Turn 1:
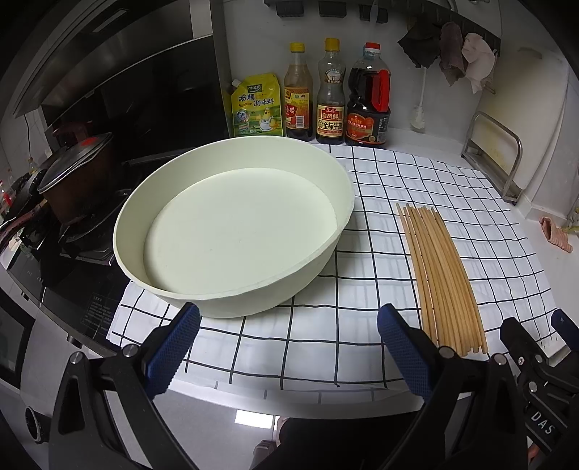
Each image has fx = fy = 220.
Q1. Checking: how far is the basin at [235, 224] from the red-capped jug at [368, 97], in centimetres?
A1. 37.8 centimetres

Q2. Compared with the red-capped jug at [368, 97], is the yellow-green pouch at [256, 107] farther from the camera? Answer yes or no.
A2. Yes

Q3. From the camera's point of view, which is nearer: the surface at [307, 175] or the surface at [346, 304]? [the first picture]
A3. The surface at [346, 304]

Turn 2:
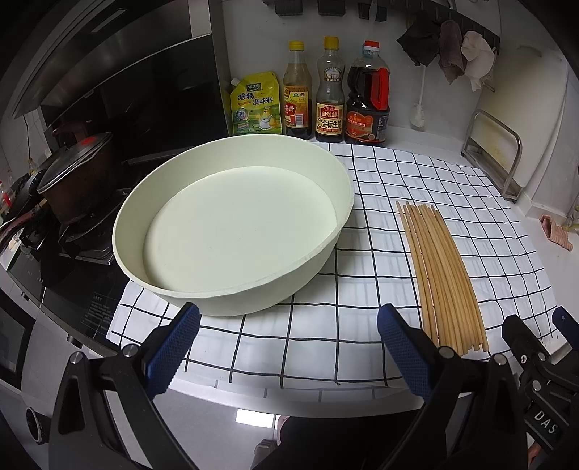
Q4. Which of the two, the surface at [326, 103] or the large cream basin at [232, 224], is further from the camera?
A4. The surface at [326, 103]

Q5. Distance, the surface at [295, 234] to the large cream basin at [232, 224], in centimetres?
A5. 8.1 centimetres

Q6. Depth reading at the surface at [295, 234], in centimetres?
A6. 25.5 centimetres

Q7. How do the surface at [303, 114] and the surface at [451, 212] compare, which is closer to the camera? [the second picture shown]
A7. The surface at [451, 212]

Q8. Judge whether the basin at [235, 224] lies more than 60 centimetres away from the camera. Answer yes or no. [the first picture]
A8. No

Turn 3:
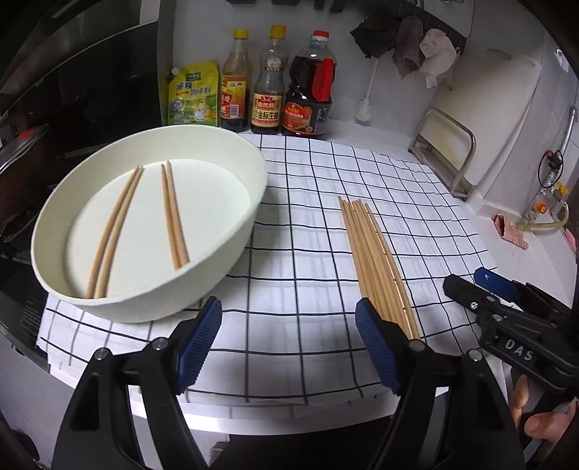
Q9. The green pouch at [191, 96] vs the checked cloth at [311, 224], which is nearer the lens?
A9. The checked cloth

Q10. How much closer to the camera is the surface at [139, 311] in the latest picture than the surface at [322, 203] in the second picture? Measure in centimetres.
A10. 16.0 centimetres

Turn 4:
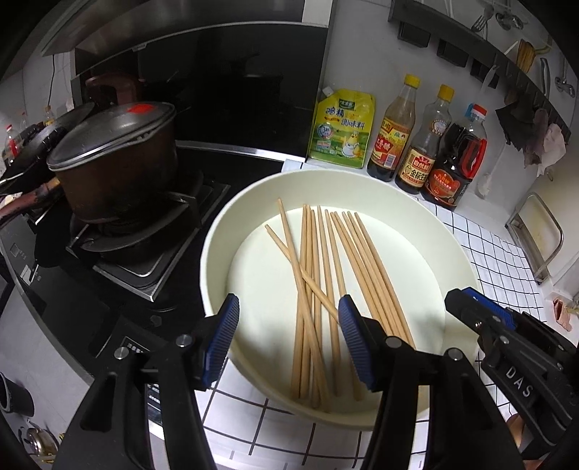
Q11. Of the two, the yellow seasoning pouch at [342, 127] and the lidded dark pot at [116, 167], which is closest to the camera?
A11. The lidded dark pot

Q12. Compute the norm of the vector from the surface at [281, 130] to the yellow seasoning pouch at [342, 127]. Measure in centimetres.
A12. 13.3 centimetres

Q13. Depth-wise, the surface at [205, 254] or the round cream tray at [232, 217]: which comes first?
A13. The surface at [205, 254]

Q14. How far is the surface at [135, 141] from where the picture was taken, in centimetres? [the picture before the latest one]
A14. 25.5 centimetres

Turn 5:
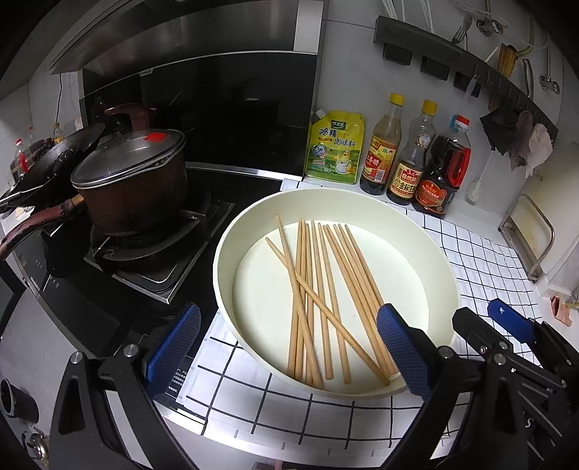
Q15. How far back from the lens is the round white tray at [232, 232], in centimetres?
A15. 24.7 centimetres

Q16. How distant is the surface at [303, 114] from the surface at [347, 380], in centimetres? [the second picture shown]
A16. 48.9 centimetres

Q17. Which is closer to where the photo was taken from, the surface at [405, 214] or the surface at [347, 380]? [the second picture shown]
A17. The surface at [347, 380]

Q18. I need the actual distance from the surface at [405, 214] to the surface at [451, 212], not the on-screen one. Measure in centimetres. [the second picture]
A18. 10.4 centimetres

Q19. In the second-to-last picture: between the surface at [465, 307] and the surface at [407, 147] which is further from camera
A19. The surface at [407, 147]

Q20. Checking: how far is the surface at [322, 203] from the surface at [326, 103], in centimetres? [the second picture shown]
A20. 27.5 centimetres

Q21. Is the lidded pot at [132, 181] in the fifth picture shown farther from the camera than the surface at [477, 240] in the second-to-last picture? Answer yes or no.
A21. No

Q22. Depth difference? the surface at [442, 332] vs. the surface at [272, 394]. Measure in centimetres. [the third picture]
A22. 5.3 centimetres

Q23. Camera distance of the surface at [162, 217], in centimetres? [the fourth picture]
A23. 23.4 centimetres

